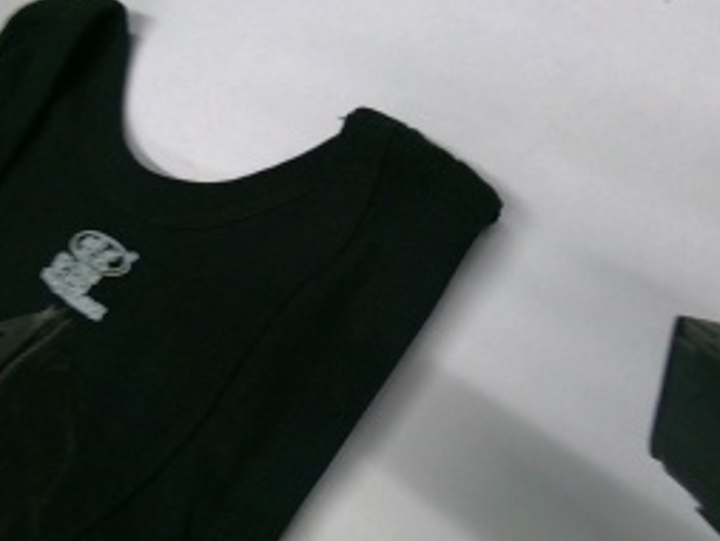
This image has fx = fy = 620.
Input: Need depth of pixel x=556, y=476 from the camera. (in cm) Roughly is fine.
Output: 13 cm
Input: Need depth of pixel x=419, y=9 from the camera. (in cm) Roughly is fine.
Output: 20 cm
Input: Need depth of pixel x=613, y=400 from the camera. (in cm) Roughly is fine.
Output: 14 cm
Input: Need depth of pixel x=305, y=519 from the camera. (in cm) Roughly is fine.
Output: 14 cm
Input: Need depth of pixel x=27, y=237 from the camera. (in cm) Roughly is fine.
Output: 19 cm
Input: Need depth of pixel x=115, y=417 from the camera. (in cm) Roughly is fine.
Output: 16 cm
